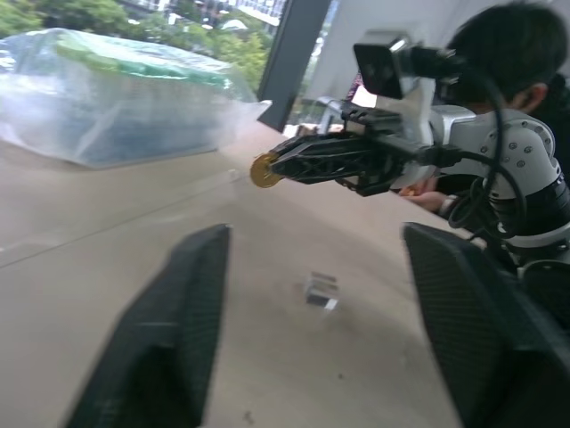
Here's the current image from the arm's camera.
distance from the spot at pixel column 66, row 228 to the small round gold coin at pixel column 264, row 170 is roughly 178 mm
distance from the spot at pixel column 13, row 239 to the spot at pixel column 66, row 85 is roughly 177 mm
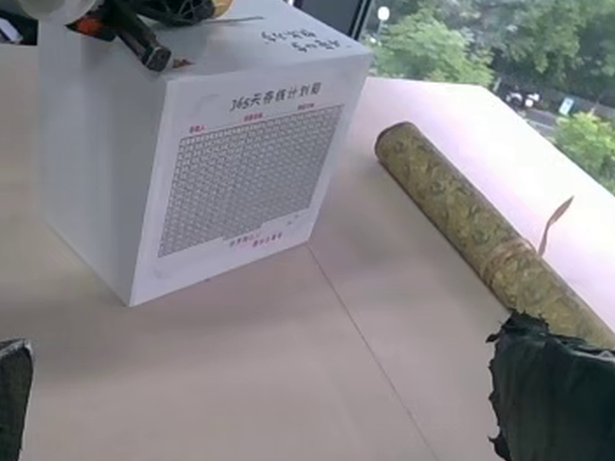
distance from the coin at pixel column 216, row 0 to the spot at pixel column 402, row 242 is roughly 225 mm
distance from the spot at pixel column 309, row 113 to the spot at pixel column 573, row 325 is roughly 210 mm
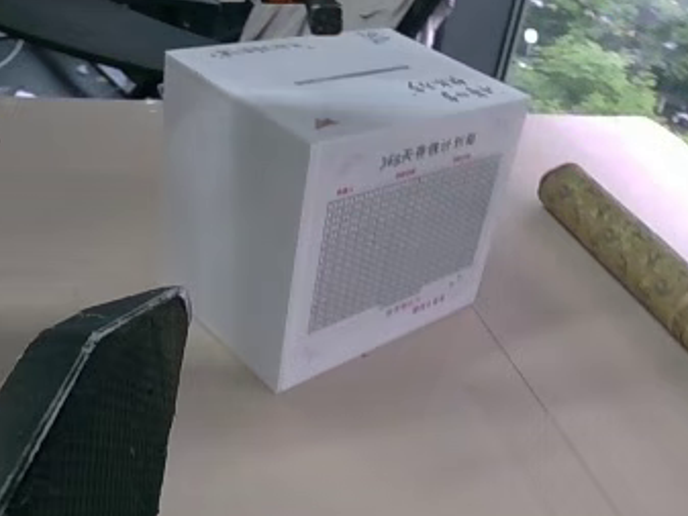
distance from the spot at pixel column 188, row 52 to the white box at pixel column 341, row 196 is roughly 123 mm
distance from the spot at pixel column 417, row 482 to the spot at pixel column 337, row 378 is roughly 76 mm
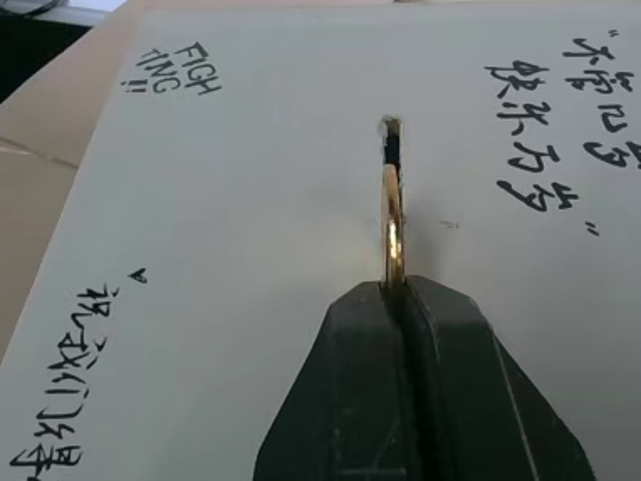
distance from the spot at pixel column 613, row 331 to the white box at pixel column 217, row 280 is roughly 67 mm
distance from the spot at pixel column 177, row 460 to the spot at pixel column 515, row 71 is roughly 110 mm
